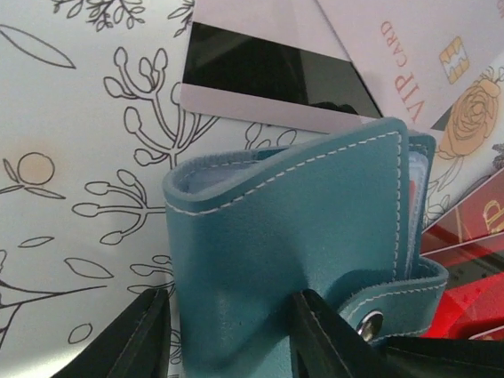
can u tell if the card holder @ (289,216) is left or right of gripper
Right.
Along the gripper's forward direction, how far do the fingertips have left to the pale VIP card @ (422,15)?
Around 38 millimeters.
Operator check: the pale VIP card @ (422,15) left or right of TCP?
Right.
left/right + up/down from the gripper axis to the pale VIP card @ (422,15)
Right 50 millimeters / up 66 millimeters.
